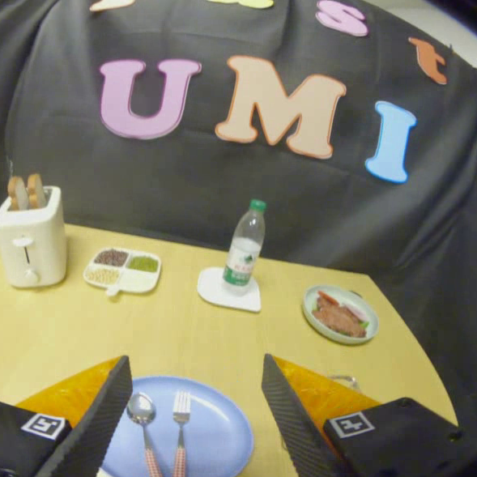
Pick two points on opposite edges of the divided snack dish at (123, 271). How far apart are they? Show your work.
Physical size ~ 16.8 cm
Opposite edges: (85, 269), (160, 275)
Size in the image = sqrt((160 - 85)**2 + (275 - 269)**2) = 75 px
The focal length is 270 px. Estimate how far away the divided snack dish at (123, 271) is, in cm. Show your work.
Distance from the camera = focal length * physical size / size in the image = 270 * 16.8 / 75 = 60.5 cm
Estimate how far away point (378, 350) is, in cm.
44.7
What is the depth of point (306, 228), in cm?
76.9
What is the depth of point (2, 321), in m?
0.365
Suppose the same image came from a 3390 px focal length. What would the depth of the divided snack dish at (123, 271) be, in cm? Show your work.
Distance from the camera = focal length * physical size / size in the image = 3390 * 16.8 / 75 = 759.4 cm
